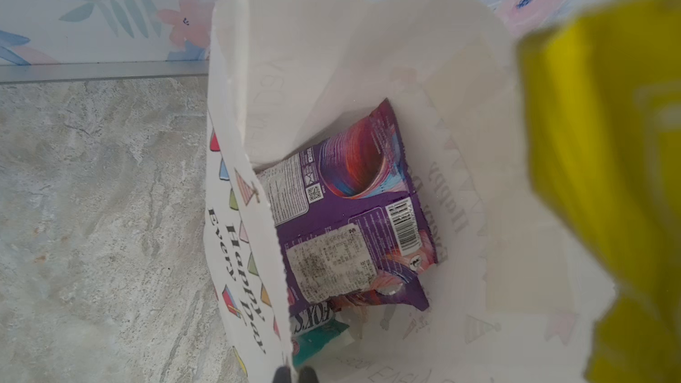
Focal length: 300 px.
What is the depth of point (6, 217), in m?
0.307
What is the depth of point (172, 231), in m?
0.343
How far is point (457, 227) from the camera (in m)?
0.215
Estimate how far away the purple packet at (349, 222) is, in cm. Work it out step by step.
Actual size ≈ 12.9 cm
Endpoints: (331, 137), (367, 304)
Apparent size = √((367 - 331)² + (304 - 137)²) = 171 px
Distance from the camera = focal length × actual size / apparent size = 300 × 12.9 / 171 = 22.6 cm
